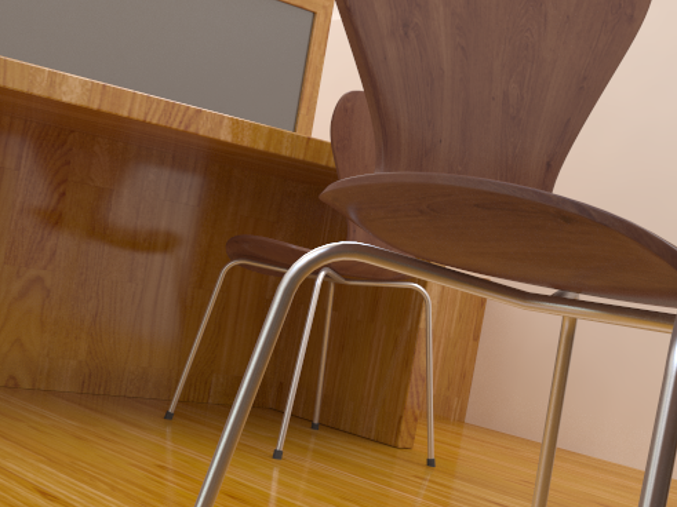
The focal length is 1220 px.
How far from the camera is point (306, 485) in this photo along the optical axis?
1.98 meters

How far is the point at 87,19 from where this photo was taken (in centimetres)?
262

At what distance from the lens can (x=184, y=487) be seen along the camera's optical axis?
177cm

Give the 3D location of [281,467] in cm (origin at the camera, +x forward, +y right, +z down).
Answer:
(212, -10, 37)

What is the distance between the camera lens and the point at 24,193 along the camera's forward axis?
251 centimetres

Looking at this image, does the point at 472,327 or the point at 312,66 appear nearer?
the point at 312,66

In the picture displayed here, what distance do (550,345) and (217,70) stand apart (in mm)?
1199

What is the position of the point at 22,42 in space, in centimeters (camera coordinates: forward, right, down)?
(252, -66, -44)

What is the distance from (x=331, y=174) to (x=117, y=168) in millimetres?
467

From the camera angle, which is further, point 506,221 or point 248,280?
point 248,280

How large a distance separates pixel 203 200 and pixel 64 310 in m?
0.43

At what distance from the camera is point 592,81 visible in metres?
1.00

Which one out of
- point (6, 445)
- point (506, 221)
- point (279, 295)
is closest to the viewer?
point (506, 221)

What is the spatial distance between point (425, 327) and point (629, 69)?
106cm

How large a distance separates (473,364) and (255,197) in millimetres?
969

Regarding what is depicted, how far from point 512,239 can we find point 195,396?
88.6 inches

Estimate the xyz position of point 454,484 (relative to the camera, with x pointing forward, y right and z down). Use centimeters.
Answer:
(229, 22, 43)

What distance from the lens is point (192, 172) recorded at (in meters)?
2.78

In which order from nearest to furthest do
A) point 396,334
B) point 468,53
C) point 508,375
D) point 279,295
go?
point 279,295, point 468,53, point 396,334, point 508,375

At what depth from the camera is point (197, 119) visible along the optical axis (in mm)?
2236

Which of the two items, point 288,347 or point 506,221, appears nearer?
point 506,221

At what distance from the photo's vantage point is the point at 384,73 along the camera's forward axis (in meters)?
0.84

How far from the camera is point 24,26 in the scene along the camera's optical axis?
252cm
